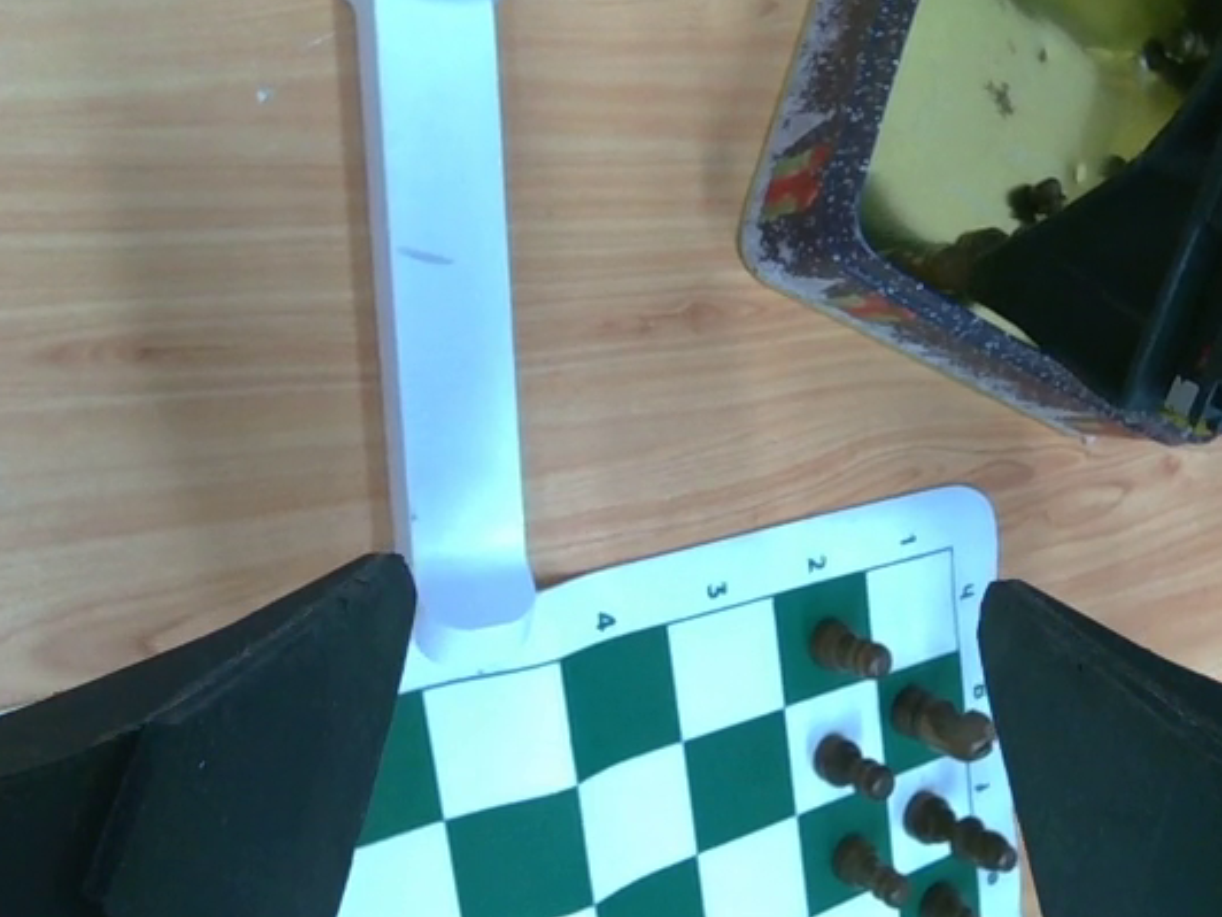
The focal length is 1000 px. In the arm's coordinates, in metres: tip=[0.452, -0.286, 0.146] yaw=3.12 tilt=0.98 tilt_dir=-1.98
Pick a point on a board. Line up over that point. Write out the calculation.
Board: at (607, 821)
Going straight down, the gripper lands at: (478, 536)
Error right in the picture: about 0.047 m
Error up in the picture: about -0.086 m
Picture right, in the arm's axes = (cos(yaw), sin(yaw)) = (cos(3.12), sin(3.12)) = (-1.000, 0.022)
Picture up, in the arm's axes = (-sin(yaw), cos(yaw)) = (-0.022, -1.000)
Move = error right * picture right + error up * picture up = 0.047 * (-1.000, 0.022) + (-0.086) * (-0.022, -1.000) = (-0.045, 0.087) m
Target = tip + move = (0.452, -0.286) + (-0.045, 0.087) = (0.407, -0.199) m
Distance to move = sqrt((-0.045)^2 + 0.087^2) = 0.098 m
Lined up before moving (within 0.02 m)? 0.098 >= 0.02, so no
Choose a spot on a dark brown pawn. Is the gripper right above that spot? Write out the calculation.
Dark brown pawn: at (851, 771)
Going straight down, the gripper lands at: (478, 536)
Error right in the picture: about 0.126 m
Error up in the picture: about -0.078 m
Picture right, in the arm's axes = (cos(yaw), sin(yaw)) = (cos(3.12), sin(3.12)) = (-1.000, 0.022)
Picture up, in the arm's axes = (-sin(yaw), cos(yaw)) = (-0.022, -1.000)
Move = error right * picture right + error up * picture up = 0.126 * (-1.000, 0.022) + (-0.078) * (-0.022, -1.000) = (-0.124, 0.081) m
Target = tip + move = (0.452, -0.286) + (-0.124, 0.081) = (0.328, -0.205) m
Distance to move = sqrt((-0.124)^2 + 0.081^2) = 0.148 m
Lined up (within 0.02 m)? 0.148 >= 0.02, so no
